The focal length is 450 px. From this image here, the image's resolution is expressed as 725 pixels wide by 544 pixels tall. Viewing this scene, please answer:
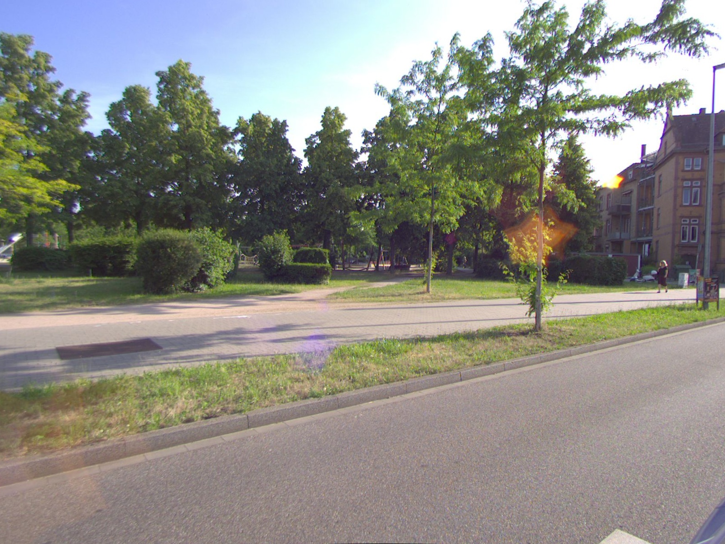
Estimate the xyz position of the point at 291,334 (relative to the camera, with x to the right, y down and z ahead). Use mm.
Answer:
(-1264, 1081, 8168)

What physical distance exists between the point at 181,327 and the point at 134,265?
25.2ft

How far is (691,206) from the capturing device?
44.0 m

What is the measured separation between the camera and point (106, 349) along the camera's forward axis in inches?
264

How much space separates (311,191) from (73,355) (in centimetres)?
2599

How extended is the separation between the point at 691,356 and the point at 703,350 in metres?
0.99

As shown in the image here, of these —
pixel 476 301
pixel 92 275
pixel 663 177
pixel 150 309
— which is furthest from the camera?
pixel 663 177

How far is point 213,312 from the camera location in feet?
34.6

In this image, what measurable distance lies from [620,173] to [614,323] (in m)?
63.7

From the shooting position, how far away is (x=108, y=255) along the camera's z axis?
72.1ft

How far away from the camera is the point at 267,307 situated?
38.6ft

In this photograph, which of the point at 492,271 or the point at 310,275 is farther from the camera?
the point at 492,271

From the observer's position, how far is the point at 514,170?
30.9 ft

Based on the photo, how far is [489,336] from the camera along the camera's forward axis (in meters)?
8.49

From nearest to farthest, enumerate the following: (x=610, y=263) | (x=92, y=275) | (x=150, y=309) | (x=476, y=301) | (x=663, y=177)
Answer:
(x=150, y=309) < (x=476, y=301) < (x=92, y=275) < (x=610, y=263) < (x=663, y=177)

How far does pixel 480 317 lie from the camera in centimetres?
1106

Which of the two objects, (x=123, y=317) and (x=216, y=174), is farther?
(x=216, y=174)

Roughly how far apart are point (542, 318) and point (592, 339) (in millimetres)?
2084

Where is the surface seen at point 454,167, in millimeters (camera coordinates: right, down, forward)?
(1621, -1755, 7803)

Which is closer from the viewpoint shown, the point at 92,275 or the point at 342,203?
the point at 92,275

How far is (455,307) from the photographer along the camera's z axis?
12.8 meters

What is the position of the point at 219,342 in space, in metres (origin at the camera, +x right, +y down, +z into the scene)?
(-2.26, 1.07, 7.30)

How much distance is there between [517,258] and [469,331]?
204cm
